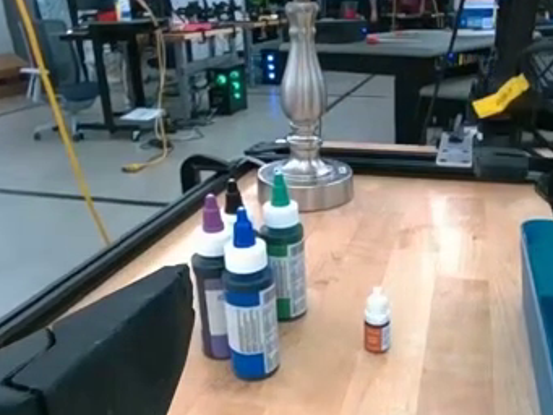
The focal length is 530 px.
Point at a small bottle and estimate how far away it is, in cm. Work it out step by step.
Pixel: (377, 312)
Edge pixels: (377, 287), (377, 352)
Size in pixels = 352 - 287 = 65 px
Real size: about 4.6 cm
Distance = focal length * real size / size in pixels = 530 * 4.6 / 65 = 37.5 cm
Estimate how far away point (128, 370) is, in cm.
7.9
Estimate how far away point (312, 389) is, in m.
0.345
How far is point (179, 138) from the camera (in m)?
3.792
